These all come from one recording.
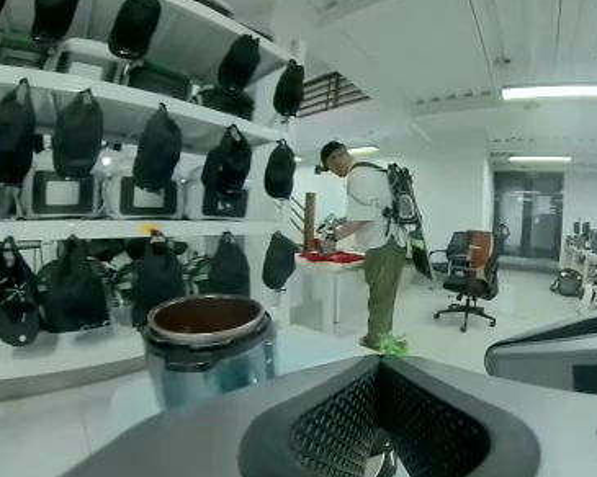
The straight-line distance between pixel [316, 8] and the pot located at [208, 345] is 2.53 meters.
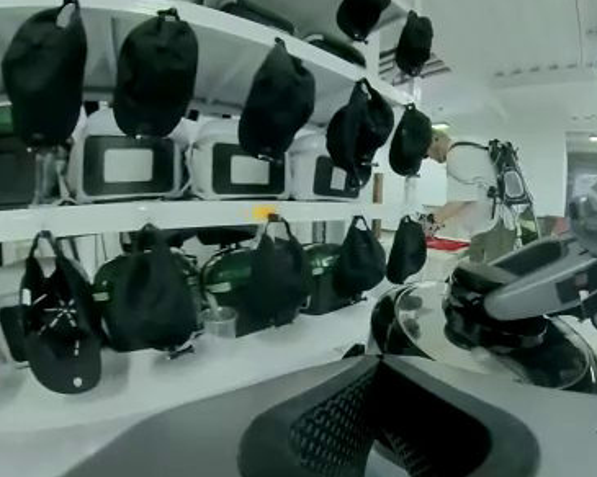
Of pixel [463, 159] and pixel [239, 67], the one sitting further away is pixel [463, 159].
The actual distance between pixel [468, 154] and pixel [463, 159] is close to 0.04 meters.
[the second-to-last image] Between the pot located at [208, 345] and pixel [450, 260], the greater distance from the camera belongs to pixel [450, 260].
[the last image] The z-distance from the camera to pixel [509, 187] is 0.96 meters.
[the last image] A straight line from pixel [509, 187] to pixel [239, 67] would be 1.32 meters long.
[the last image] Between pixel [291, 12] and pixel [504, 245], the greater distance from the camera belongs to pixel [504, 245].
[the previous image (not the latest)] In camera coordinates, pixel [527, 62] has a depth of 1.47 meters.
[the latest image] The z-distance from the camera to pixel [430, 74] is 2.90 meters.
